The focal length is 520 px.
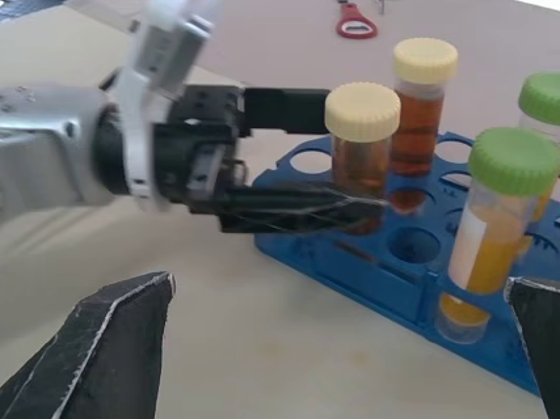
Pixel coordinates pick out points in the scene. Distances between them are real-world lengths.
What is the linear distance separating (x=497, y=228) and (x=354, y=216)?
64 millimetres

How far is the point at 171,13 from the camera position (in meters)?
0.21

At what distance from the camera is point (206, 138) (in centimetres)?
24.2

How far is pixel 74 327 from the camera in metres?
0.07

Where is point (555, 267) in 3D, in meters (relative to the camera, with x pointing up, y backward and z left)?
(-0.030, -0.256, -0.143)

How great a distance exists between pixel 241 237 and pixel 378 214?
117mm

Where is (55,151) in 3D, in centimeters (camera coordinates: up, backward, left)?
(2.7, -24.2, 10.4)

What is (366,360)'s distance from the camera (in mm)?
266

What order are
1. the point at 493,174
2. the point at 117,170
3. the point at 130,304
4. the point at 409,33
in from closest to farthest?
1. the point at 130,304
2. the point at 493,174
3. the point at 117,170
4. the point at 409,33

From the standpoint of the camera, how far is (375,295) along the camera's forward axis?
0.28m

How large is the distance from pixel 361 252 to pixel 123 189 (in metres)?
0.13

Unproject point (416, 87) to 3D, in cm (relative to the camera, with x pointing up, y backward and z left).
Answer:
(6.4, -26.7, -7.2)

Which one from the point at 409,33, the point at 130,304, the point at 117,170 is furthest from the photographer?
the point at 409,33

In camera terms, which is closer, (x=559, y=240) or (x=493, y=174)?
(x=493, y=174)

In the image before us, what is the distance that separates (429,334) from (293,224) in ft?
0.33

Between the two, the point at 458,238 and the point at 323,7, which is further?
the point at 323,7

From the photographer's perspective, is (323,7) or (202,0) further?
(323,7)

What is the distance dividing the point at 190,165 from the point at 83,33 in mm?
431

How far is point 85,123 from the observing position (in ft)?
0.79

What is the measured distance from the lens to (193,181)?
9.23 inches

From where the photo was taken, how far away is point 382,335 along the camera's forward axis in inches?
10.96

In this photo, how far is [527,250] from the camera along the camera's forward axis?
10.39 inches

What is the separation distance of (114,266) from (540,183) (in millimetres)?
241
